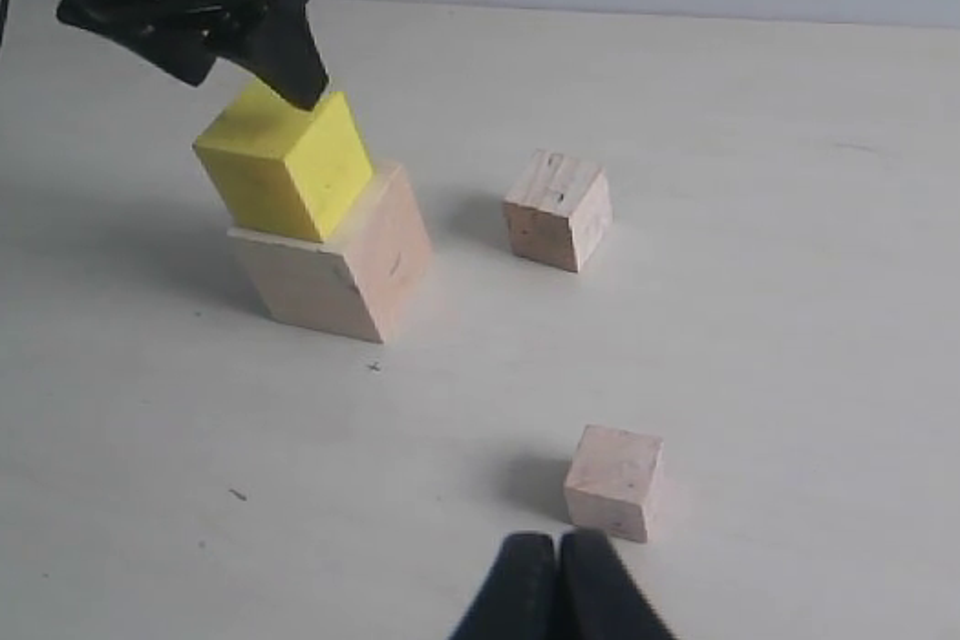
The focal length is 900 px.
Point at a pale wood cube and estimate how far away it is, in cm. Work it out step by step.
Position in the image: (558, 211)
Opposite edges: (542, 262), (574, 159)
Span in the image = sqrt((574 - 542)^2 + (262 - 159)^2) = 108 px
Real span: about 6.7 cm
Depth = focal length * real span / span in the image = 900 * 6.7 / 108 = 55.8 cm
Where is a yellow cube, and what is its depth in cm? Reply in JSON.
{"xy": [289, 169], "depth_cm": 46.4}
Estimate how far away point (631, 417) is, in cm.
49.7
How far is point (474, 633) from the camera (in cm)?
8.9
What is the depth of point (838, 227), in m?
0.561
